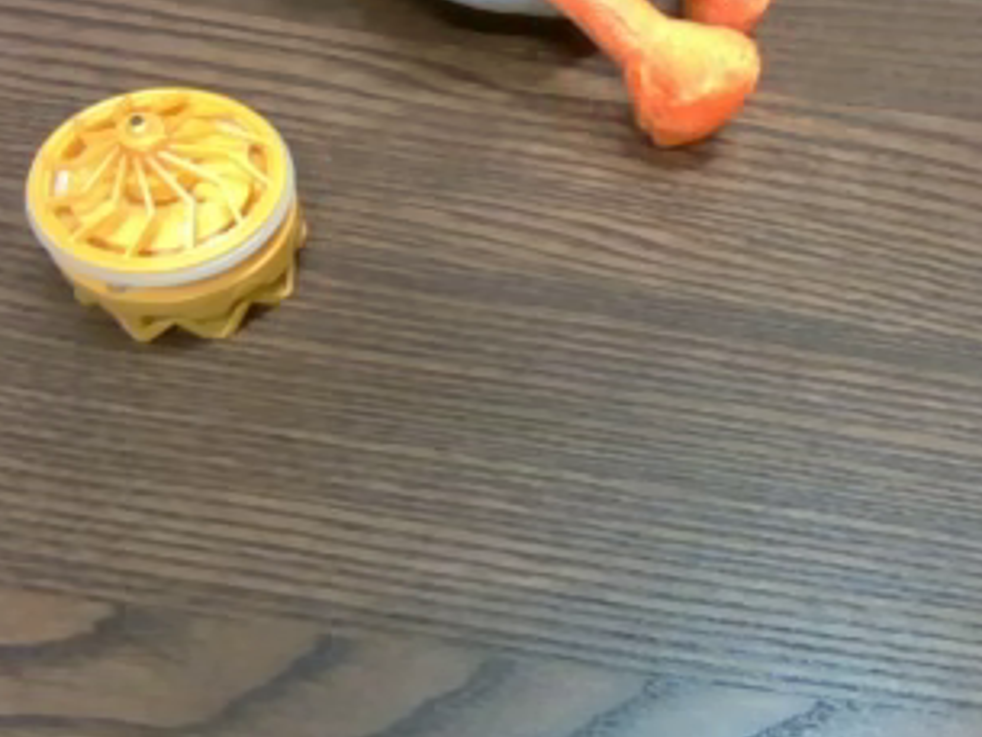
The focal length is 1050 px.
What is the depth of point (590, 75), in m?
0.268
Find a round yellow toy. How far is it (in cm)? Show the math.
Location: (165, 214)
Edge pixels: (103, 101), (244, 317)
Apparent span = √((244 − 103)² + (317 − 101)²) = 258 px
True span ≈ 5.0 cm
Depth = focal length × true span / apparent span = 1050 × 5.0 / 258 = 20.3 cm
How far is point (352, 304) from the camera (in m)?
0.228
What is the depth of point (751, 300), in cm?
24.2
